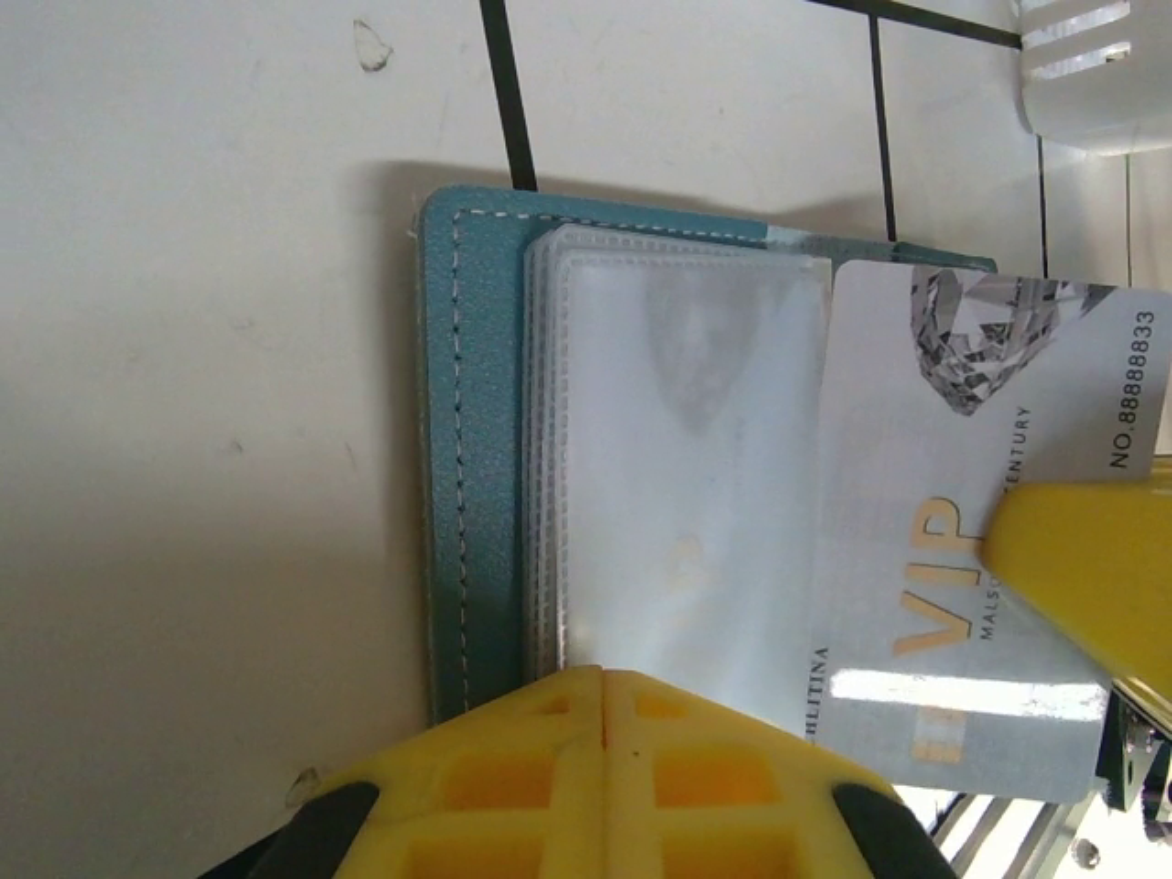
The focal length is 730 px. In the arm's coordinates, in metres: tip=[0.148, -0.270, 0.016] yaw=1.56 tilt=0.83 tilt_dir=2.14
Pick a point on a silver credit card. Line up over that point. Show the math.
Silver credit card: at (971, 531)
Where the gripper would land: (546, 687)
Gap right in the image ≈ 0.063 m
Gap up in the image ≈ 0.018 m
Image right, in the arm's axes = (cos(yaw), sin(yaw)) = (cos(1.56), sin(1.56)) = (0.011, 1.000)
Image up, in the arm's axes = (-sin(yaw), cos(yaw)) = (-1.000, 0.011)
Move = gap right * image right + gap up * image up = 0.063 * (0.011, 1.000) + 0.018 * (-1.000, 0.011) = (-0.017, 0.063) m
New position = tip + move = (0.148, -0.270) + (-0.017, 0.063) = (0.131, -0.207) m
Distance to move = sqrt((-0.017)^2 + 0.063^2) = 0.065 m
Lined up to begin with (within 0.02 m)? 0.065 >= 0.02, so no
